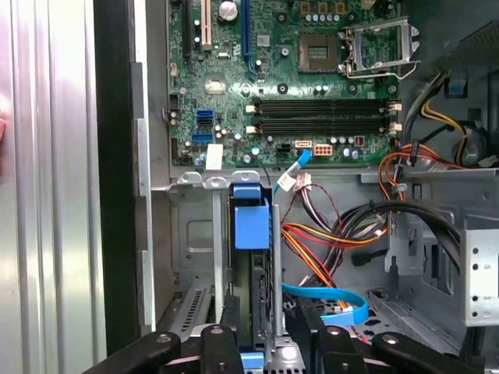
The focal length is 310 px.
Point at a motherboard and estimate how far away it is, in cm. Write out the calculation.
Position in the image: (262, 86)
Edges: (168, 83), (397, 83)
Apparent size = 397 - 168 = 229 px
Real size ≈ 24.3 cm
Distance from the camera = focal length * real size / apparent size = 310 * 24.3 / 229 = 32.9 cm
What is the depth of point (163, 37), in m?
0.314
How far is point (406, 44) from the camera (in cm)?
30.3
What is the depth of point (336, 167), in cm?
34.0
